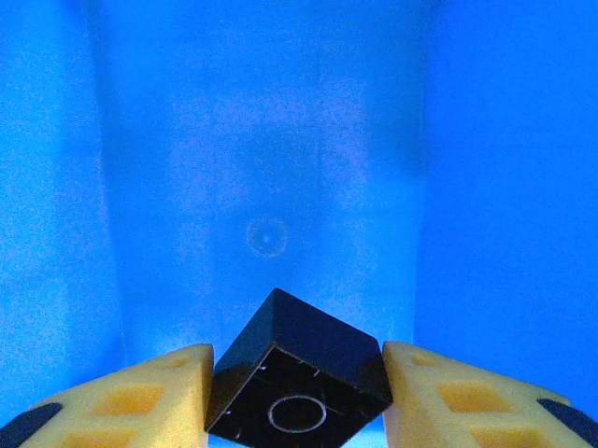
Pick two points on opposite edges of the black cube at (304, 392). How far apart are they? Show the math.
True span ~ 3.7 cm
Edge pixels: (226, 351), (366, 424)
Apparent span = sqrt((366 - 226)**2 + (424 - 351)**2) = 158 px
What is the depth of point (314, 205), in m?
0.147
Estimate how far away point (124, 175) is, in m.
0.141
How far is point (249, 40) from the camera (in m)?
0.134
